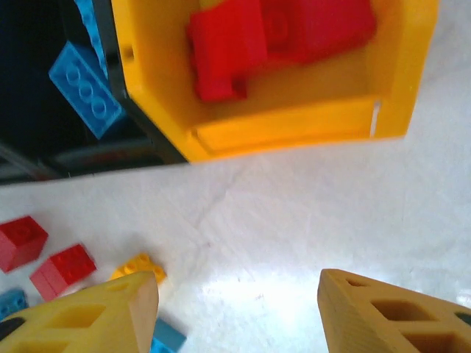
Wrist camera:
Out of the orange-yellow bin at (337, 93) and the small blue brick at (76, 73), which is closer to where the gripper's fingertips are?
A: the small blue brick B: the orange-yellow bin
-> B
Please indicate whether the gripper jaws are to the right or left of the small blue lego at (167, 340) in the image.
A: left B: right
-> B
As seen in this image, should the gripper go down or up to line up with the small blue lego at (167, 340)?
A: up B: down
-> B
